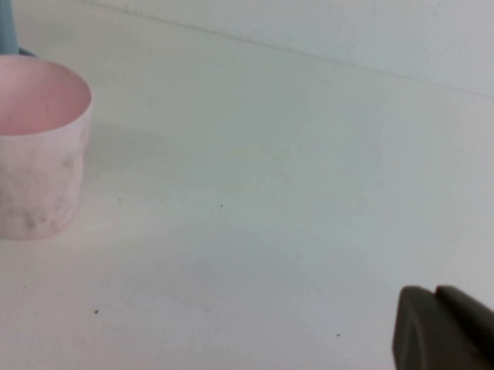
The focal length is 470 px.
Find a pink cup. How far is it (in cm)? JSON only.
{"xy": [39, 153], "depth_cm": 23.3}
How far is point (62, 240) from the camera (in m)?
0.293
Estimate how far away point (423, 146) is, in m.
0.476
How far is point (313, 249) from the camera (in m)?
0.337
